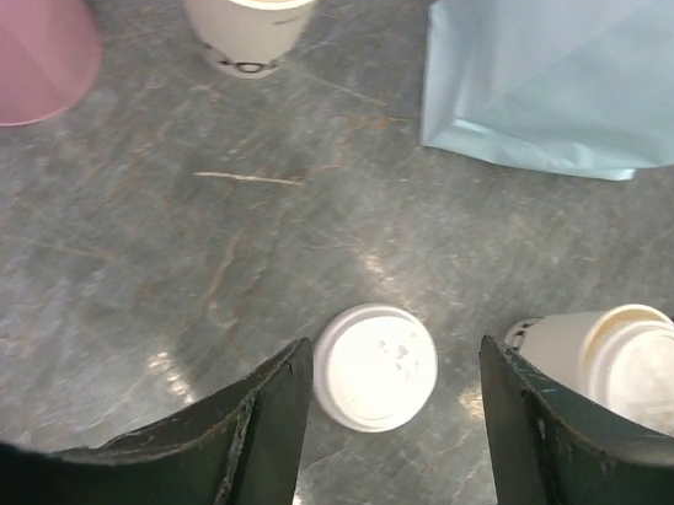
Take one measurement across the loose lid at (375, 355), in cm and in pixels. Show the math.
Physical size ≈ 8.8 cm
Endpoints: (375, 304), (375, 431)
Size in pixels = 431 - 304 = 127 px
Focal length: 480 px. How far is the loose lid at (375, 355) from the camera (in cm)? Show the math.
Depth = focal length · physical size / size in pixels = 480 · 8.8 / 127 = 33.3 cm
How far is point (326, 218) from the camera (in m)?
0.343
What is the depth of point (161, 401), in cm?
30.3
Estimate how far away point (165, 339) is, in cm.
30.5
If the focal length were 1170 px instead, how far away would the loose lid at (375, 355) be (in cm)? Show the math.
Depth = focal length · physical size / size in pixels = 1170 · 8.8 / 127 = 81.1 cm
